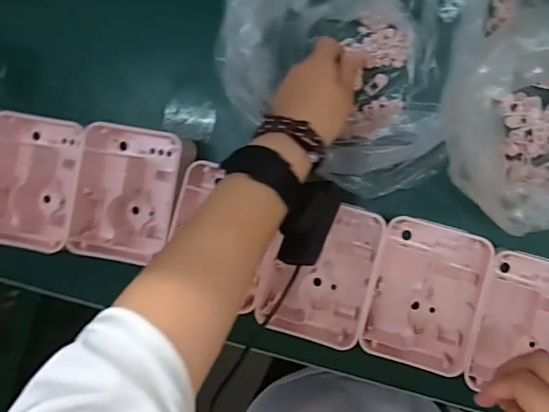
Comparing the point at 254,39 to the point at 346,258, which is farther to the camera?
the point at 346,258

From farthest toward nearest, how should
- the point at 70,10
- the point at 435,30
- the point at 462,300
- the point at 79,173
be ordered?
the point at 70,10 → the point at 79,173 → the point at 462,300 → the point at 435,30

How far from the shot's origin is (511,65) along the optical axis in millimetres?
287

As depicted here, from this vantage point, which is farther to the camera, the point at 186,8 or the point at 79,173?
the point at 186,8

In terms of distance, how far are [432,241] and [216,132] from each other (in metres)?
0.247

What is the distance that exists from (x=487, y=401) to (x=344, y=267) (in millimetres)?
201

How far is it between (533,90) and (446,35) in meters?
0.112

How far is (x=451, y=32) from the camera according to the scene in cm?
38.0

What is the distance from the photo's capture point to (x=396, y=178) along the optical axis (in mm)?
447

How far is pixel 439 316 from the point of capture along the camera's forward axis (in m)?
0.445

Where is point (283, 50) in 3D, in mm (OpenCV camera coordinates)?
(10, -143, 432)

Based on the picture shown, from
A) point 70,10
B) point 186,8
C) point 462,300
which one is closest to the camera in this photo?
point 462,300

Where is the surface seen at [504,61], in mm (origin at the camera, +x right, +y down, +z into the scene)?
(153, -96, 288)

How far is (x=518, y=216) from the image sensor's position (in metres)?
0.356

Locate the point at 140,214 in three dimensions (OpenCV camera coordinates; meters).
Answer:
(-0.132, 0.006, 0.527)

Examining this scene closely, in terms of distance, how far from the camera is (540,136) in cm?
40.7

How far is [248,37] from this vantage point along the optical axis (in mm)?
395

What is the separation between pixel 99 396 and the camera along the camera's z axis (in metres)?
0.262

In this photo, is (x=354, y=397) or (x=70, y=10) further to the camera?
(x=70, y=10)

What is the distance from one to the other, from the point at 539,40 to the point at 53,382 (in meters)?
0.326

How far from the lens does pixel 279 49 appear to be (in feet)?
1.411

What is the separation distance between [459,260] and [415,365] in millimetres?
104

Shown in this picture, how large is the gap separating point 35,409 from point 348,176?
0.979 ft
